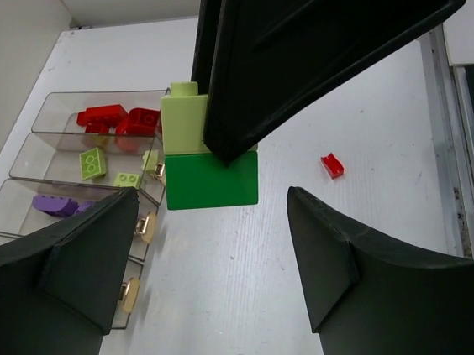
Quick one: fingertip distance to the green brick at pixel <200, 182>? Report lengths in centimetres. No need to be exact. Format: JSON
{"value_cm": 4}
